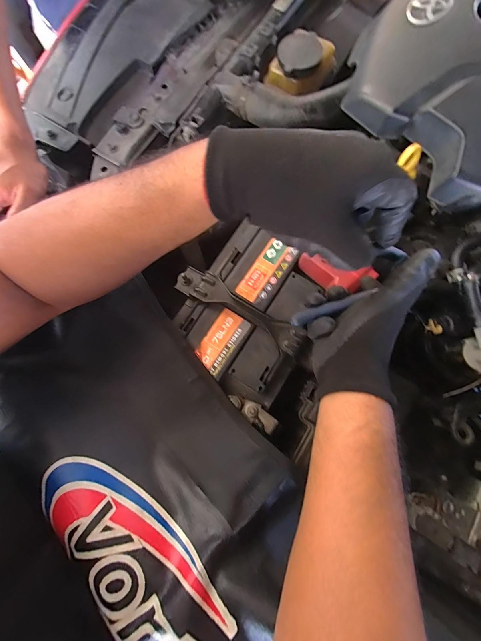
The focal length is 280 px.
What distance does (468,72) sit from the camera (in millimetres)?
340

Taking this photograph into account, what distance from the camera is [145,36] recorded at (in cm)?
49.0

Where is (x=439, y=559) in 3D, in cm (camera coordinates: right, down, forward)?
(21.9, 26.3, 30.6)

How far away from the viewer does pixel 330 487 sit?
19.1 cm

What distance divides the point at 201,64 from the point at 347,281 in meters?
0.438

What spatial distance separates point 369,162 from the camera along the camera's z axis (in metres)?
0.171

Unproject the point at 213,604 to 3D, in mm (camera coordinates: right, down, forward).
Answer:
(-21, 220, 215)

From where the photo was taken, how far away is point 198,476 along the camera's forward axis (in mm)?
279

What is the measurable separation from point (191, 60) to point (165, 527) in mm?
650

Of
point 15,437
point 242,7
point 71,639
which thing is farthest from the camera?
point 242,7

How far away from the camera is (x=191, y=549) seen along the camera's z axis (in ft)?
0.769

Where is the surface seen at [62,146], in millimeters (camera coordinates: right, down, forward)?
(-276, -270, 432)

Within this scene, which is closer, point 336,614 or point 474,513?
point 336,614

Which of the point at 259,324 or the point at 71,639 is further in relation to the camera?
the point at 259,324

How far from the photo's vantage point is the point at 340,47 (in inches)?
21.30

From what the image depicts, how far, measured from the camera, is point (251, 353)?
0.355 meters

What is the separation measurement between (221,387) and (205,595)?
0.183 meters

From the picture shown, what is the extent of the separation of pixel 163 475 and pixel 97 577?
0.084 meters

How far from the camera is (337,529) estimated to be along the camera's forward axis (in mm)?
174

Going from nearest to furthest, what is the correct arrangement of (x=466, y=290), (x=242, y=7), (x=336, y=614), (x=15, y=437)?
(x=336, y=614)
(x=15, y=437)
(x=466, y=290)
(x=242, y=7)

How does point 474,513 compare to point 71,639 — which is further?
point 474,513

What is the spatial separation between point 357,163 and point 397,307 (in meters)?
0.115

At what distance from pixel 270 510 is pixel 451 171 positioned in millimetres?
405
